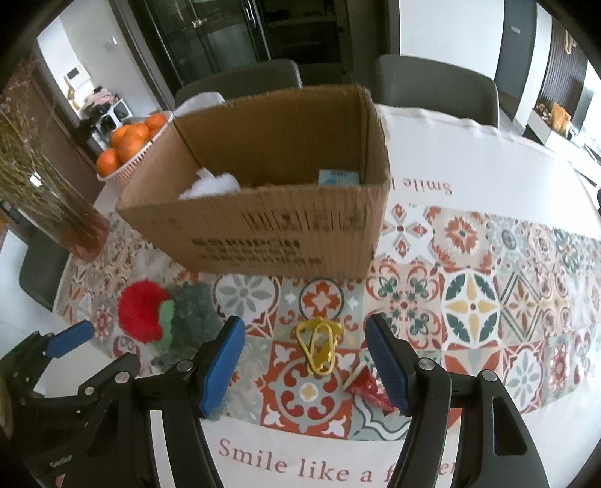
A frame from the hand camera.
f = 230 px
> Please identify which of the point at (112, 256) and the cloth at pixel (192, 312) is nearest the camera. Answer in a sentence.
The point at (112, 256) and the cloth at pixel (192, 312) differ in depth, and the closer of them is the cloth at pixel (192, 312).
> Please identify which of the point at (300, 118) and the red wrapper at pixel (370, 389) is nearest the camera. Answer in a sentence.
The point at (300, 118) and the red wrapper at pixel (370, 389) differ in depth, and the closer of them is the red wrapper at pixel (370, 389).
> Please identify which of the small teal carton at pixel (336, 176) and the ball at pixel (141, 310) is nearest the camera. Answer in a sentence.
The small teal carton at pixel (336, 176) and the ball at pixel (141, 310) differ in depth, and the closer of them is the ball.
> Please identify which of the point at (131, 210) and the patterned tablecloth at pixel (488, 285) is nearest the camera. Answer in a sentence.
The point at (131, 210) and the patterned tablecloth at pixel (488, 285) differ in depth, and the closer of them is the point at (131, 210).
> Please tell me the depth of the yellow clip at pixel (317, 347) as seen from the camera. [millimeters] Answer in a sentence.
Seen from the camera, the yellow clip at pixel (317, 347) lies at a depth of 226 mm.
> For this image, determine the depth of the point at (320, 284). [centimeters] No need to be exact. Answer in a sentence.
The point at (320, 284) has a depth from the camera of 26 cm.
